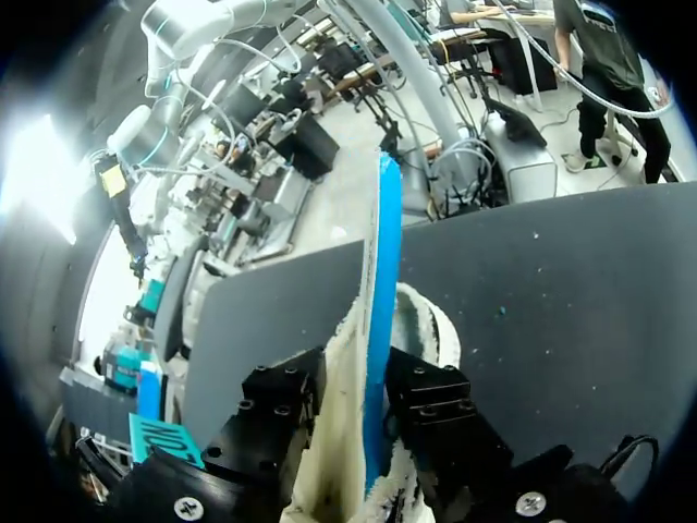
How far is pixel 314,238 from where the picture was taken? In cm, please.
168 cm.

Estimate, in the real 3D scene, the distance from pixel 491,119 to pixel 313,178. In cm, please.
171 cm.

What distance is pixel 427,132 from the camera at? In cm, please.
148 cm.

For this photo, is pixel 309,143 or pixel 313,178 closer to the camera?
Pixel 309,143.

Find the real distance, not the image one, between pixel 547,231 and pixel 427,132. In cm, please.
173 cm.

